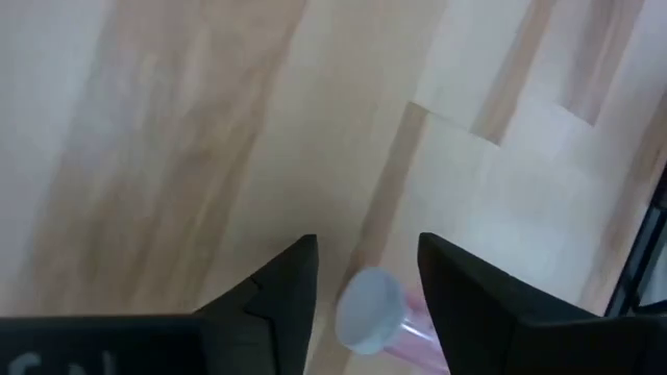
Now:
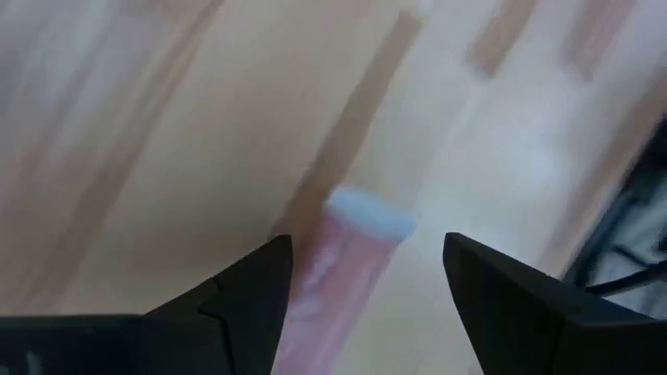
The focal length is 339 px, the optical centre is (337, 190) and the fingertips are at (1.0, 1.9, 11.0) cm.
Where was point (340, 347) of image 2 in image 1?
out of view
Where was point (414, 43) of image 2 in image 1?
[424, 129]
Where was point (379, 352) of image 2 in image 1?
out of view
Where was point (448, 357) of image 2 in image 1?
out of view
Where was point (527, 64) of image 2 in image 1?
[531, 123]
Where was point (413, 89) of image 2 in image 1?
[430, 169]
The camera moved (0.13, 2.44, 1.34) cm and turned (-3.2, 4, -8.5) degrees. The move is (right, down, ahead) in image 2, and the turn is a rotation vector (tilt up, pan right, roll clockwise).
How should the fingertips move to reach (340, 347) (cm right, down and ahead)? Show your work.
In image 1: out of view, so can't triangulate
Depth by eye ≈ 13.3 cm
Right of the camera = (x − centre x) × depth / focal length = (340 − 337) × 13.3 / 339 = 0.1 cm
Down from the camera = (y − centre y) × depth / focal length = (347 − 190) × 13.3 / 339 = 6.2 cm
From the fingertips = (right, down, depth) − fingertips = (0.1, 6.2, 13.3) − (1.0, 1.9, 11.0) = (-0.9, 4.3, 2.3) cm
If I closed now, would that point be between the fingertips? no
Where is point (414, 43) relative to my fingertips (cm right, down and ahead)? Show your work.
In image 1: (424, 129)
Lens distortion: small
Without the rotation = (424, 129) rotated by (3.2, -4, 8.5) degrees = (409, 122)
Shift in y = 122 − 43 = 79 px
Pixels from centre = 122 − 190 = -68 px
Depth = (focal length × move down − pixels from centre × move ahead) / shift = (339 × 2.44 − (-68) × 1.34) / 79 = (827.16 − (-91.12)) / 79 = 918.28 / 79 = 11.6 cm
Right of the camera = (x − centre x) × depth / focal length = (414 − 337) × 11.6 / 339 = 2.6 cm
Down from the camera = (y − centre y) × depth / focal length = (43 − 190) × 11.6 / 339 = -5.0 cm
From the fingertips = (right, down, depth) − fingertips = (2.6, -5.0, 11.6) − (1.0, 1.9, 11.0) = (1.6, -6.9, 0.6) cm
If I closed now, would that point be between the fingertips? no
